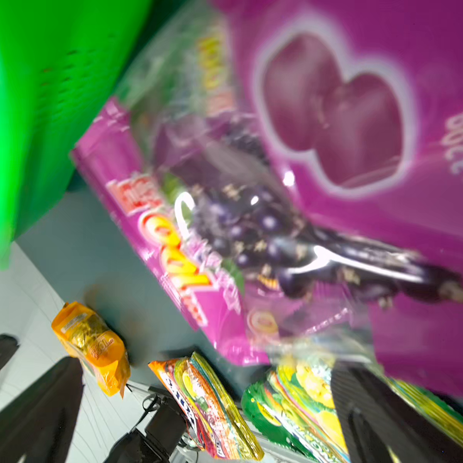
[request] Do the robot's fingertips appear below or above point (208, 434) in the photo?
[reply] In the photo, the robot's fingertips are above point (208, 434).
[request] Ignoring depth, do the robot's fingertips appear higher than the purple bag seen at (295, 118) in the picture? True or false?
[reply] False.
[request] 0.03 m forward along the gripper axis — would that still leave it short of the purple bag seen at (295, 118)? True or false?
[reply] false
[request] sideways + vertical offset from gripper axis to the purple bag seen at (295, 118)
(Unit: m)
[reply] Approximately 0.027 m to the right and 0.081 m up.
